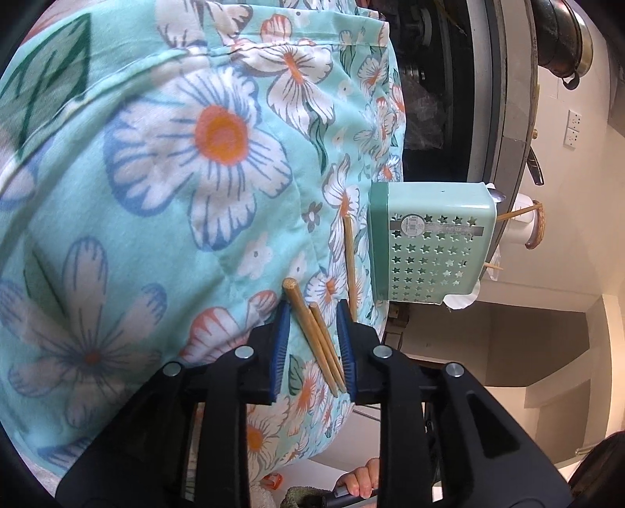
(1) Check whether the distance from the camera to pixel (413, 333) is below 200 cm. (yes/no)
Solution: No
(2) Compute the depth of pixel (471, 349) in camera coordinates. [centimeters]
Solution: Close to 373.6 cm.
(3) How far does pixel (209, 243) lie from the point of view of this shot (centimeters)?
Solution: Somewhere near 6.3 cm.
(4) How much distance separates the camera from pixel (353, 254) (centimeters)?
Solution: 20.1 cm, roughly.
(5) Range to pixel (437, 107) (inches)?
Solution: Roughly 18.8 in.
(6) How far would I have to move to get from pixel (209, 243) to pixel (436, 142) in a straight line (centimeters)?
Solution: 68.1 cm
